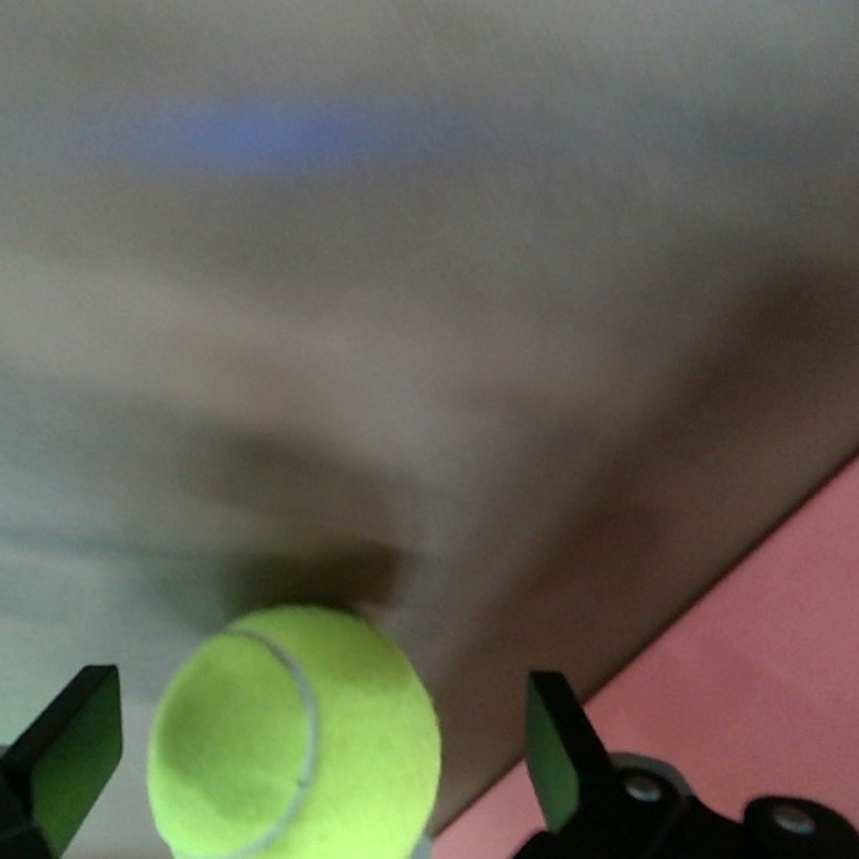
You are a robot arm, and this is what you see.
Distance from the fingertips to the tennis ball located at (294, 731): 4 centimeters.
